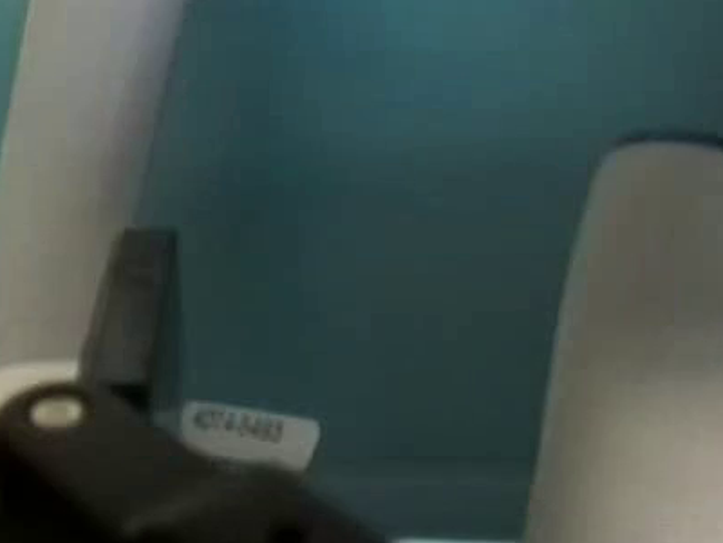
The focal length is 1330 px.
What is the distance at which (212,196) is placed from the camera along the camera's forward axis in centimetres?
22.9

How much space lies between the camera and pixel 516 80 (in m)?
0.220

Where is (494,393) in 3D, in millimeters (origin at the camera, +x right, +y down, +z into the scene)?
(19, 17, 192)

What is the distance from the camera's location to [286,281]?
214mm

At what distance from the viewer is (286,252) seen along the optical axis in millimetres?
217

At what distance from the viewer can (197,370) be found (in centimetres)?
21.1

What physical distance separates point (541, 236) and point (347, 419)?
0.040 metres

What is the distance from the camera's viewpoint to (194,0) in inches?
10.07

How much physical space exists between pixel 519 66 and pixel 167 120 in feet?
0.216

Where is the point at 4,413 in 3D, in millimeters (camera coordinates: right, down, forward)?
(-30, 12, 113)

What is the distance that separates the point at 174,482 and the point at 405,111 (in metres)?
0.133

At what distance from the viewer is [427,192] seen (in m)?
0.215

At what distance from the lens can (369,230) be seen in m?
0.214

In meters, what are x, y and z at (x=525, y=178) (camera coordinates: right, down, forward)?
(0.026, -0.015, 0.210)

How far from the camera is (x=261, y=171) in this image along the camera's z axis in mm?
228
